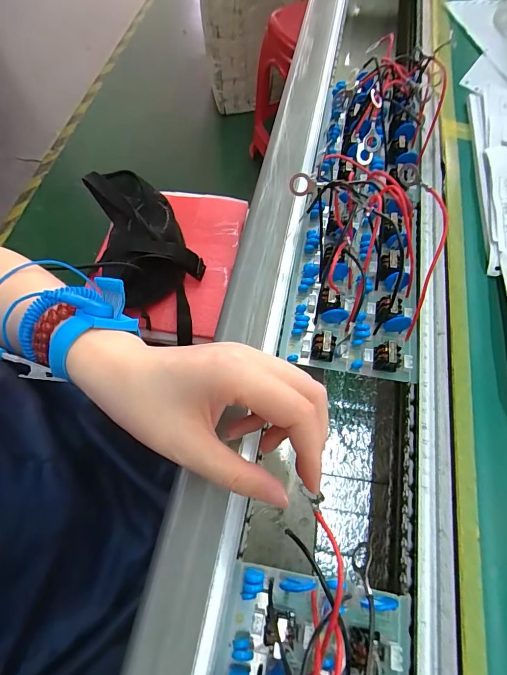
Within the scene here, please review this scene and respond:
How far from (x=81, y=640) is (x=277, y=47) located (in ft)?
4.50

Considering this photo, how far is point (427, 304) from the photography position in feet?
0.91

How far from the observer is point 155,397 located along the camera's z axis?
17.0cm

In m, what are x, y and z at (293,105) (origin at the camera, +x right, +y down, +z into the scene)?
(0.042, -0.246, 0.379)

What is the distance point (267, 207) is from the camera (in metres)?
0.32

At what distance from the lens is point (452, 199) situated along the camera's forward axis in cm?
31.7

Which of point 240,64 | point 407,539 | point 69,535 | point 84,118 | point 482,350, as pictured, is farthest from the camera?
point 84,118

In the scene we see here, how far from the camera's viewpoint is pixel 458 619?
0.19 m

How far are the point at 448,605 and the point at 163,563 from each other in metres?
0.16

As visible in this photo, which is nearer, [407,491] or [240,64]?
[407,491]

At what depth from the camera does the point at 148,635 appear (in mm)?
189

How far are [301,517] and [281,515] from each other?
1.8cm

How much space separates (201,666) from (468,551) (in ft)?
0.51

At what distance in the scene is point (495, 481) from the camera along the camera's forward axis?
21.7 centimetres

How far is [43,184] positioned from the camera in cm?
137.4

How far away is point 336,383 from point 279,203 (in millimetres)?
181

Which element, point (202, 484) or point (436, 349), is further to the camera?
point (436, 349)

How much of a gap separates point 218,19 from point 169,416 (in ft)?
5.19

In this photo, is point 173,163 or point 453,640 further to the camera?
point 173,163

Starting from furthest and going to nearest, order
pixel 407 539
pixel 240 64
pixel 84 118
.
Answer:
pixel 84 118
pixel 240 64
pixel 407 539

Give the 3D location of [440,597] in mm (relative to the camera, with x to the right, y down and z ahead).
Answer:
(103, 143, 197)

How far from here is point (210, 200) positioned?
69.1 cm

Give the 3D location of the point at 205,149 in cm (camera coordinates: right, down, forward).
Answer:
(-22.2, -87.7, 166.7)
